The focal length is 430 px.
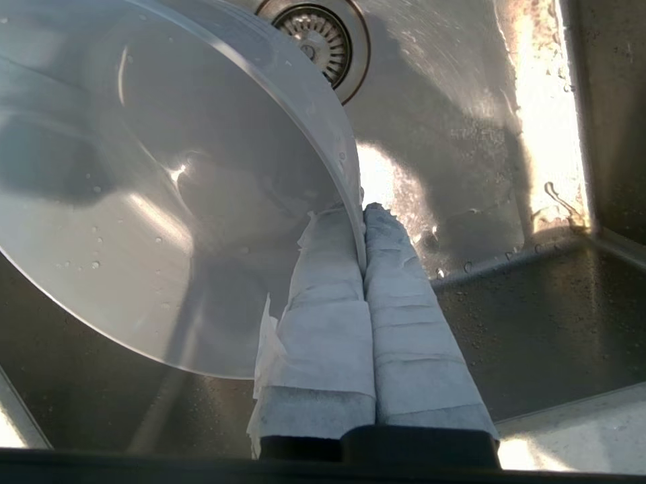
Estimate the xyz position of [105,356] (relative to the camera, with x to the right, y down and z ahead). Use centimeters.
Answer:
(-17.7, 9.3, 34.4)

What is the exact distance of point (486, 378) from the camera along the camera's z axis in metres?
0.32

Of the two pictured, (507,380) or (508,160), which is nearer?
(507,380)

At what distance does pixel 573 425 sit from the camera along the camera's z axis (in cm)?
27.7

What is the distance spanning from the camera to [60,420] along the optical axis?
0.28 m

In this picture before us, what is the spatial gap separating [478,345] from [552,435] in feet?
0.30

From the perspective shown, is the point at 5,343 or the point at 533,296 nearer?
the point at 5,343

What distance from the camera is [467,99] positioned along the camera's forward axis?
1.388ft

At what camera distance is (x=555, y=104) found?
0.42m

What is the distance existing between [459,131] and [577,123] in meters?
0.11

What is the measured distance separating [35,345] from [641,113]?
0.49m

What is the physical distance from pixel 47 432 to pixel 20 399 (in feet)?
0.10

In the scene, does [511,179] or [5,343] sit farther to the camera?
[511,179]

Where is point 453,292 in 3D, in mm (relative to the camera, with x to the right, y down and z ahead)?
(131, 50, 440)

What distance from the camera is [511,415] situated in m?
0.29

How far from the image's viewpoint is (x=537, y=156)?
43.1 cm

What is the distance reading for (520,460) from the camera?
0.28 meters

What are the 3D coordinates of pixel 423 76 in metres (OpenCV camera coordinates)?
(0.097, -0.160, 0.419)

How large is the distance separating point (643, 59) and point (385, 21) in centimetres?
21.1

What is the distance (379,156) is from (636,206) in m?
0.23

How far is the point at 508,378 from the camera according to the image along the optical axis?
1.043 feet
